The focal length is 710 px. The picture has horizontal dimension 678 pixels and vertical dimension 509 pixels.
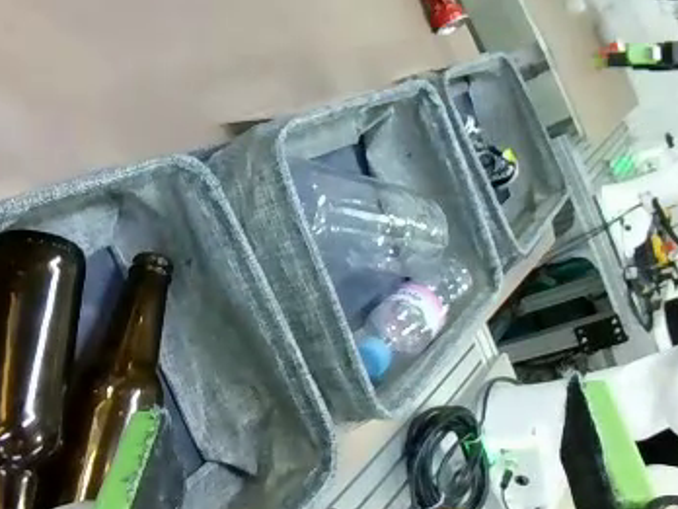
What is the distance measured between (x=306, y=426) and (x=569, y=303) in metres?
2.136

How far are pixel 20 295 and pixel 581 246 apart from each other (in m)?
1.880

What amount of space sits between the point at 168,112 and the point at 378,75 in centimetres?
35.3

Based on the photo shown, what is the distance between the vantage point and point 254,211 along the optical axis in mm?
456

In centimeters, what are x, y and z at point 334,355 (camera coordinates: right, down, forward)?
(-0.2, 6.7, 46.3)

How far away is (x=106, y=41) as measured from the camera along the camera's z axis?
491 millimetres

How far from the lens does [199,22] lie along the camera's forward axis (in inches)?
23.05

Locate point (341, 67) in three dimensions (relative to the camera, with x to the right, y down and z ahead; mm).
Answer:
(6, -201, 747)

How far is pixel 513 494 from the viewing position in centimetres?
100.2

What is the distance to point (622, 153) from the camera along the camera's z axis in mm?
2510

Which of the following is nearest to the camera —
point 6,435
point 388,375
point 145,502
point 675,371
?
point 145,502

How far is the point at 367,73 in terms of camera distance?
2.587ft

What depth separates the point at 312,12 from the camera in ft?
2.408

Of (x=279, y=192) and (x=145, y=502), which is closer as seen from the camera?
(x=145, y=502)

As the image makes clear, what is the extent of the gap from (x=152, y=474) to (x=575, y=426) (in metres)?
0.083

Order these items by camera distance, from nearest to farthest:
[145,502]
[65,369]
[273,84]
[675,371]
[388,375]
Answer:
1. [145,502]
2. [65,369]
3. [388,375]
4. [273,84]
5. [675,371]

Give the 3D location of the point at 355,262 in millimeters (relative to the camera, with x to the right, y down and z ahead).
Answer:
(16, 7, 650)

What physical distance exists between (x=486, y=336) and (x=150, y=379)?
848 mm

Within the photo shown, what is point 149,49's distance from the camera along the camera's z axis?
1.722 ft

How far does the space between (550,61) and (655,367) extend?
116.4cm

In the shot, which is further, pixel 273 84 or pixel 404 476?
pixel 404 476

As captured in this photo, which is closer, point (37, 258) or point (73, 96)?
point (37, 258)

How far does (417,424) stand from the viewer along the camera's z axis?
0.895 metres
